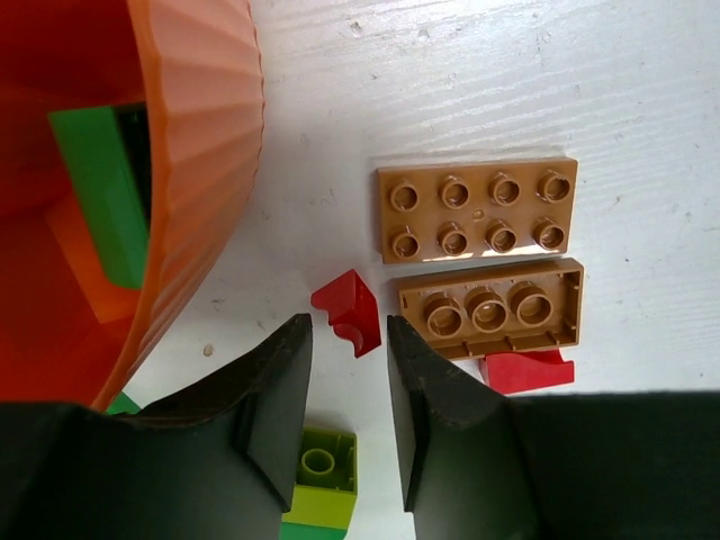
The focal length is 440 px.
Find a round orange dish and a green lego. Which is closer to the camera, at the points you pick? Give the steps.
Round orange dish: pixel (203, 135), depth ≈ 6.3 cm
Green lego: pixel (101, 203), depth ≈ 8.3 cm
Depths: 6.3 < 8.3
Closer: round orange dish
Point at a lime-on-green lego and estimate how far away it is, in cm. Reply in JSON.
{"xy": [318, 470], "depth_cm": 17.5}
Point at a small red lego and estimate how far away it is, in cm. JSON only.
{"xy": [347, 309], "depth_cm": 13.7}
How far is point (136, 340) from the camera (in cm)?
6.2
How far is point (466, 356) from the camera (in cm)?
16.1
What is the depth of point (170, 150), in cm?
5.1
